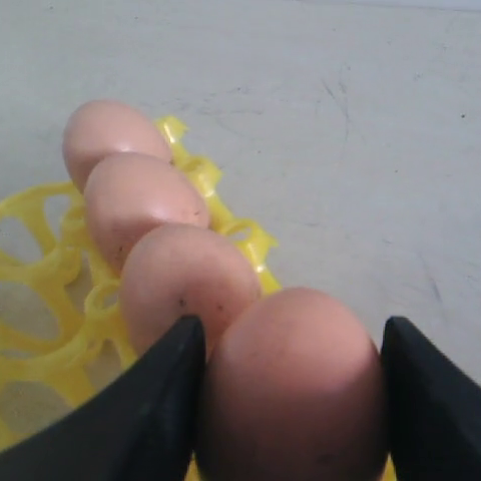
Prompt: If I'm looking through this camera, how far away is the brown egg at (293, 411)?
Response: 88 millimetres.

